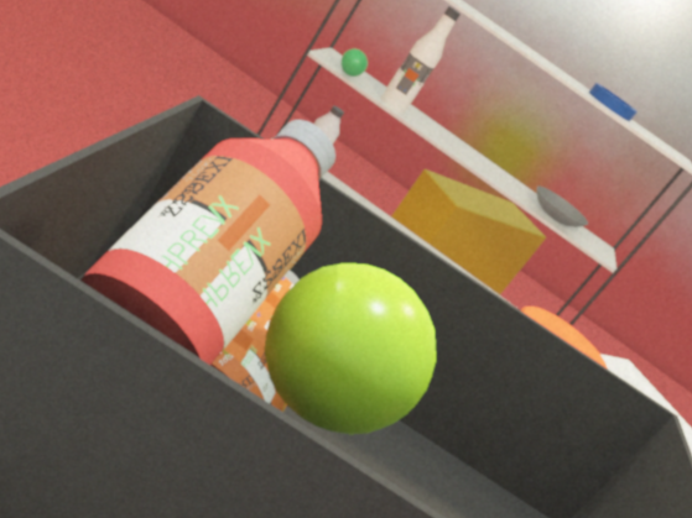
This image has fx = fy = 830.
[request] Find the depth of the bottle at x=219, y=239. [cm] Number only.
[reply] 33.9
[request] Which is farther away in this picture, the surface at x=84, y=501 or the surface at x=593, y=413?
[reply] surface at x=593, y=413
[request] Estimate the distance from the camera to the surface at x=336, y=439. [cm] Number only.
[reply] 52.7
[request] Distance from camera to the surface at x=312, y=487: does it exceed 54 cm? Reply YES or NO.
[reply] NO
